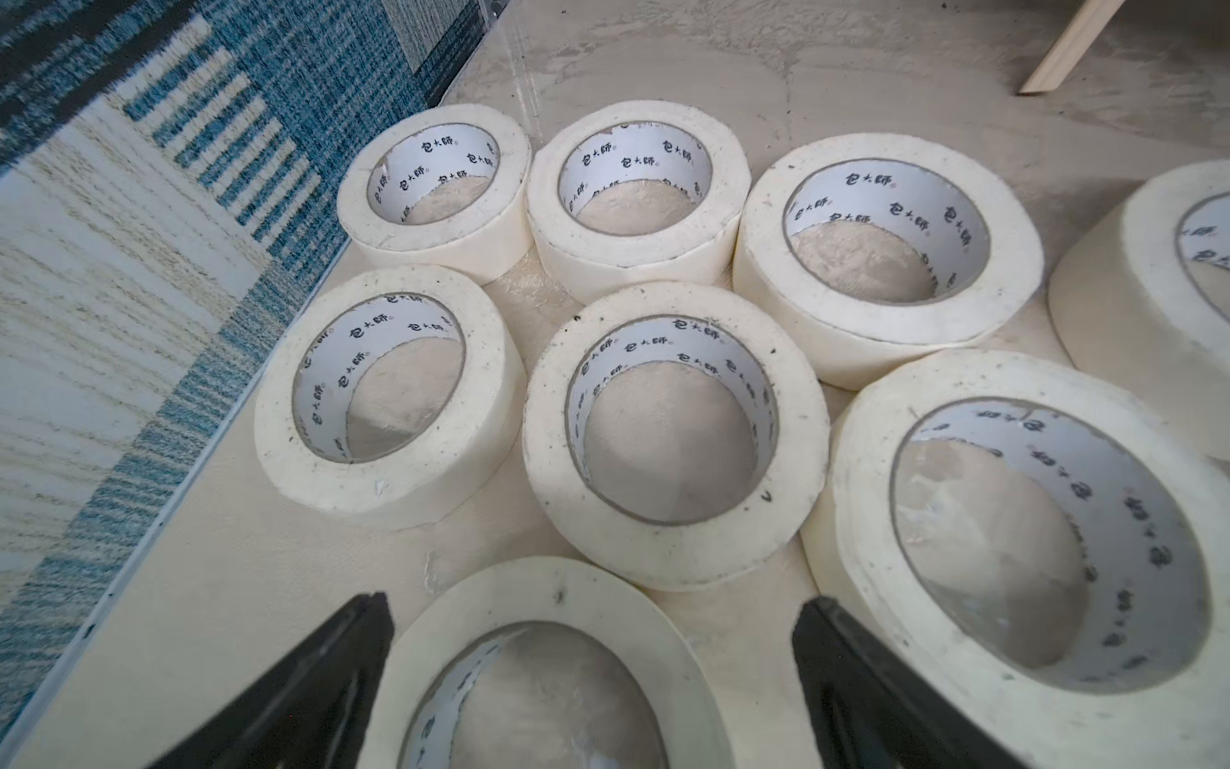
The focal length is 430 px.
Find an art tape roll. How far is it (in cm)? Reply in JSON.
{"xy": [894, 182], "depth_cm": 21.0}
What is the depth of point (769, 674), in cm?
15.2
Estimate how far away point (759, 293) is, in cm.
19.2
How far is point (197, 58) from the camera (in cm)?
24.4
